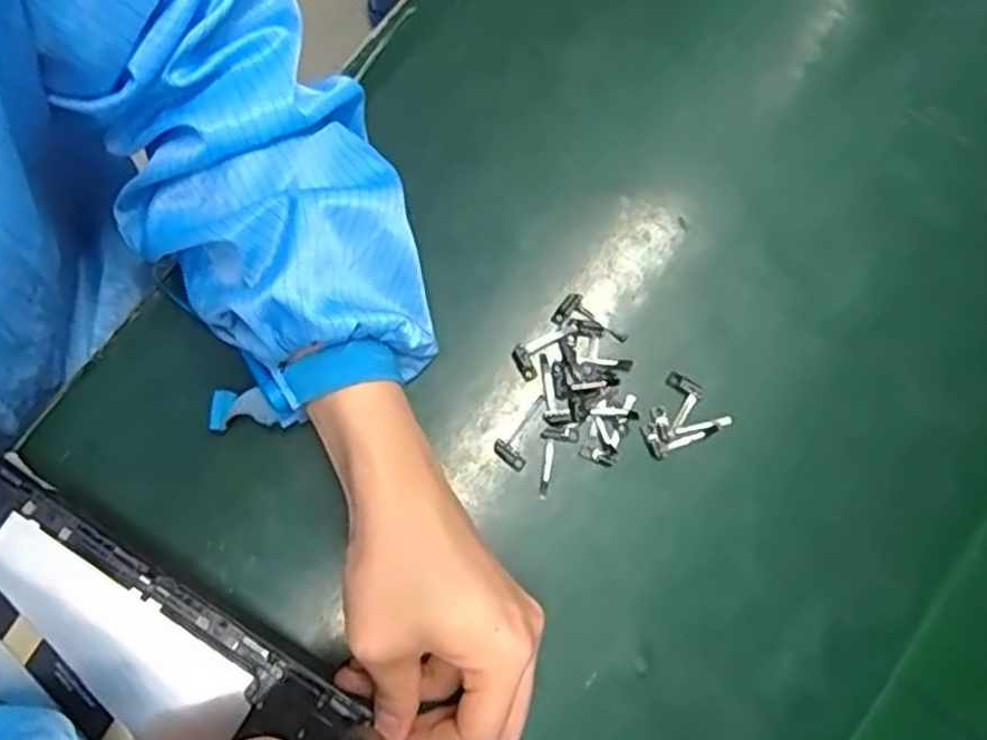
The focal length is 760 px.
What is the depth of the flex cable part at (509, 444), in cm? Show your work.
Edges: (540, 395), (516, 471)
True span ≈ 3.9 cm
Span in the image = sqrt((540 - 516)^2 + (471 - 395)^2) = 80 px
Distance from the camera = focal length * true span / span in the image = 760 * 3.9 / 80 = 37.0 cm
